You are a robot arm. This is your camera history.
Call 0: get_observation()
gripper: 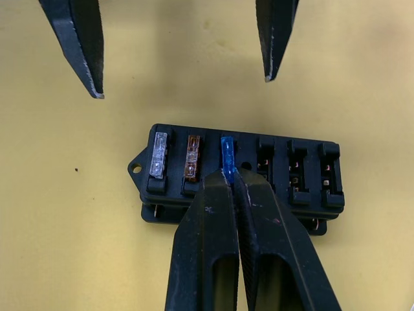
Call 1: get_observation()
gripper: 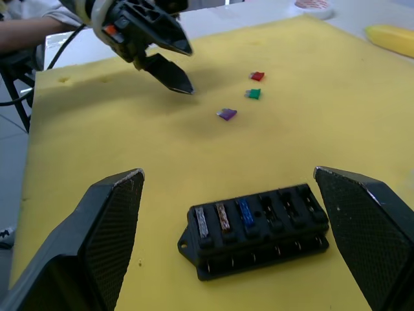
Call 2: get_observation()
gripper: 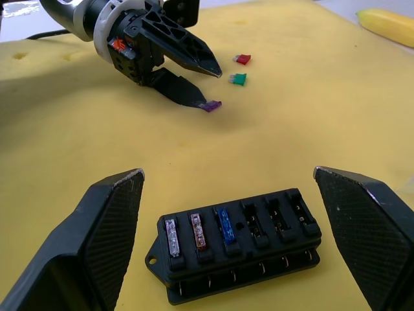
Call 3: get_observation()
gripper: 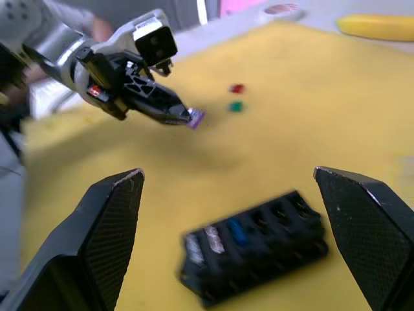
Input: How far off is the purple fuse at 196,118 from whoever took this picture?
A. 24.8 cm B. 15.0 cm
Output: A
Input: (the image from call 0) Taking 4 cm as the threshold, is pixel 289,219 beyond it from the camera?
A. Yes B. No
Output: A
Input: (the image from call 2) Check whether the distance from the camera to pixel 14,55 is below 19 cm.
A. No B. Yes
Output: A
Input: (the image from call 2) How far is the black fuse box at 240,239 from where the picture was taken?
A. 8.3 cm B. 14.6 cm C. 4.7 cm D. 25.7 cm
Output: B
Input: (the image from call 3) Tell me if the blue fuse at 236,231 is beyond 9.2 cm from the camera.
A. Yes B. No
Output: A
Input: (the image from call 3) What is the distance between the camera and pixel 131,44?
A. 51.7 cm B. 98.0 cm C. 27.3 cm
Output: C
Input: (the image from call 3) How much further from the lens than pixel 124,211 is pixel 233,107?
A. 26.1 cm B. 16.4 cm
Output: A
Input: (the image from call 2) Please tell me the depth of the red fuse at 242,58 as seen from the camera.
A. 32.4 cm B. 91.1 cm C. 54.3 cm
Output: A
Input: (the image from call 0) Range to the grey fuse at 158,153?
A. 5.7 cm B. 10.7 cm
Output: B
